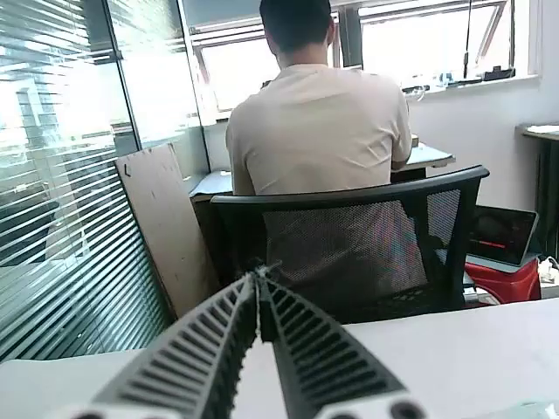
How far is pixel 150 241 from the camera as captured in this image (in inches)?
48.77

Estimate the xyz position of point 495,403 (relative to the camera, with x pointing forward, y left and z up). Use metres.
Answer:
(0.410, -0.224, -0.201)

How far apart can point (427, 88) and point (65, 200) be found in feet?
7.003

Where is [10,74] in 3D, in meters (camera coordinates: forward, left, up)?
(0.852, 0.585, 0.294)

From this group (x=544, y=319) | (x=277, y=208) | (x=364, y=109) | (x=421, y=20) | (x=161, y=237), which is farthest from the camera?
(x=421, y=20)

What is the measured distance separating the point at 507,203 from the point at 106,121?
2344 mm

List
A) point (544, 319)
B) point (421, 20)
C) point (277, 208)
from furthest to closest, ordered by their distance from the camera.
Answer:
point (421, 20) → point (277, 208) → point (544, 319)

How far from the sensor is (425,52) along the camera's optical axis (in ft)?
7.733

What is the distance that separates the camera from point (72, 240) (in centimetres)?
97.0

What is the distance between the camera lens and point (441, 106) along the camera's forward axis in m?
2.409

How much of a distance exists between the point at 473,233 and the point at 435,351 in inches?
45.02

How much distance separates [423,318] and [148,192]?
3.231 feet

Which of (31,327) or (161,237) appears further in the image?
(161,237)

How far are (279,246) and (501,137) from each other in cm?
220.2

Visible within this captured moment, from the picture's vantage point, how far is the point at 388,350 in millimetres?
520

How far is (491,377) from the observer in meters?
0.447

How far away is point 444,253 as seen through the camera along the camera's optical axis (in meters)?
0.736

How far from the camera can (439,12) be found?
2.293m

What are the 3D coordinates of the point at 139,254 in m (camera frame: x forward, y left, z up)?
(1.266, 0.453, -0.140)

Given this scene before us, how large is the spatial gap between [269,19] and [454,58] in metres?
1.825

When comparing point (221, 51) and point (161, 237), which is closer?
point (161, 237)

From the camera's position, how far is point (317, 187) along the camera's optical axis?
3.119 ft
